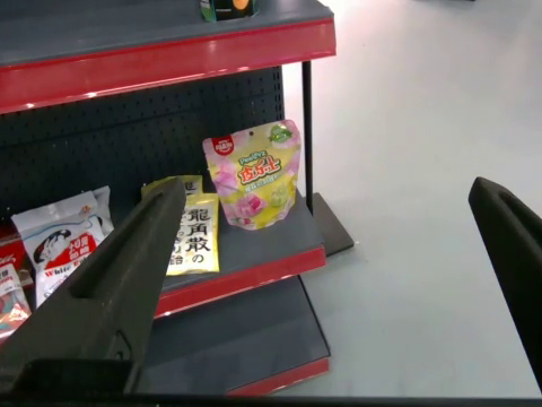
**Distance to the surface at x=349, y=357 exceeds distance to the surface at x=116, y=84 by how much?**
67.8 centimetres

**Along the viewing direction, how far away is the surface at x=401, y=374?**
102.8 centimetres

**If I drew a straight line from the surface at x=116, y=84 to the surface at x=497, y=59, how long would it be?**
243.4 centimetres

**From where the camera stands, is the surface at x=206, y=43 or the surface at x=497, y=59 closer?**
The surface at x=206, y=43

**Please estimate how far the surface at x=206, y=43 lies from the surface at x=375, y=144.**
141.2 centimetres

